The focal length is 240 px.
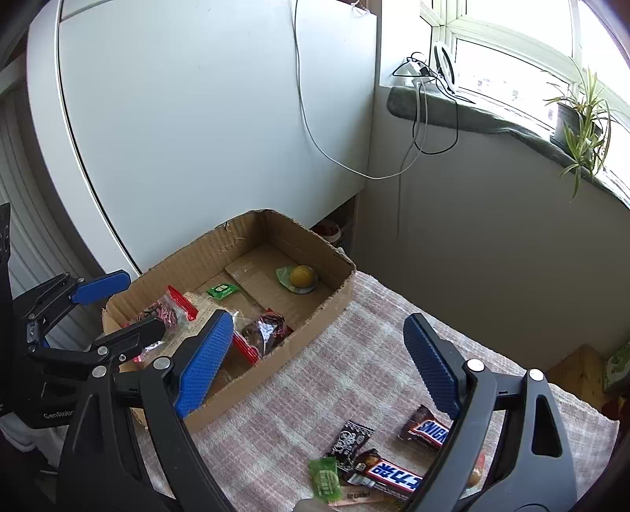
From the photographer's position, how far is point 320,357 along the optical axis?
0.235 metres

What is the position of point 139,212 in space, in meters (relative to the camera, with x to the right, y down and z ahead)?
(-0.223, -0.044, 0.244)

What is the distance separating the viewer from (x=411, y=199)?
617 millimetres

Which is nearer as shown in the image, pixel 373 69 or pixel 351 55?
pixel 351 55

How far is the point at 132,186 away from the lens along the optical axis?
8.72 inches

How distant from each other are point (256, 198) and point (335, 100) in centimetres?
26.2

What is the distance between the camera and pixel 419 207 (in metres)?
0.611

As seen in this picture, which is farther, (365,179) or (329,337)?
(365,179)

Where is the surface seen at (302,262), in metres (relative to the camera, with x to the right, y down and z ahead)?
(-0.018, 0.019, 0.316)

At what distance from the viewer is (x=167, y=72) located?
0.183m

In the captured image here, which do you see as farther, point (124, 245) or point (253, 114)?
point (253, 114)

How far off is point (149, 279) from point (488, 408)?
0.315 m

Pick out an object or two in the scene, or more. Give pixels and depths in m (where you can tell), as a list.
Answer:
- green candy (324, 477)
- shallow cardboard box (331, 308): 0.229 m
- green packet (223, 292): 0.266 m
- checked cloth (315, 394): 0.205 m
- yellow round sweet (301, 276): 0.286 m
- white cabinet (197, 119): 0.249 m

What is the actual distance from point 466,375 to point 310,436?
18.0 cm

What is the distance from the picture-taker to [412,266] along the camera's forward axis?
73.4cm

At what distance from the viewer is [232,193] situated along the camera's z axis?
35.9 cm

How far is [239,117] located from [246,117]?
0.013 meters

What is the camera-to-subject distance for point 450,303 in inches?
27.22
